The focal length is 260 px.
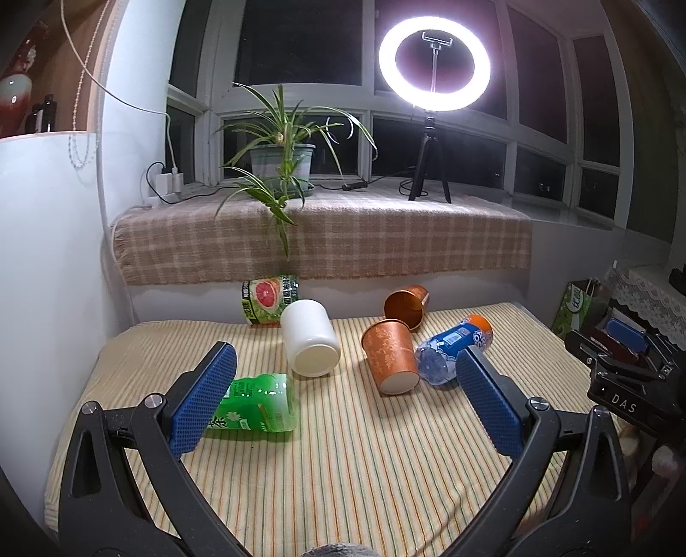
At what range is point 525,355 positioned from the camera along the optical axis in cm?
35.9

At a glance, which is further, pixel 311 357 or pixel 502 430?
pixel 311 357

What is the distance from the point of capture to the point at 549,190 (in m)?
1.362

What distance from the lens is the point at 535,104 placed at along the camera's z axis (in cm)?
109.1

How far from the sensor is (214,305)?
0.465 metres

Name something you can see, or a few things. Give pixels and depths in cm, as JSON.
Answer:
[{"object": "green bottle", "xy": [257, 403], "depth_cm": 22.1}, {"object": "white cup", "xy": [310, 339], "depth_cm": 30.9}]

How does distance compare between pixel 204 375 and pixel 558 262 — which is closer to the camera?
pixel 204 375

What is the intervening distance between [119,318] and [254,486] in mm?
455

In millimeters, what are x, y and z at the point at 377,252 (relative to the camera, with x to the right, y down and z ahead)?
(60, -35, 476)

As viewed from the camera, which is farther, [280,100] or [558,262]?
[558,262]

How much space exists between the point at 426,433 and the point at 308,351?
6.79 inches

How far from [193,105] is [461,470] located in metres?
1.215

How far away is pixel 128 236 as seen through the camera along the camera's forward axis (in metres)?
0.380

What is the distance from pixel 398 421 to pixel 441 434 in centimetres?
5.5

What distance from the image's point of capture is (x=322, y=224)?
0.443 metres

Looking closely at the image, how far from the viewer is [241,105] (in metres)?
0.917

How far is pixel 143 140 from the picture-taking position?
454mm

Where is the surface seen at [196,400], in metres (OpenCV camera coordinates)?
(-0.049, 0.043, 0.070)
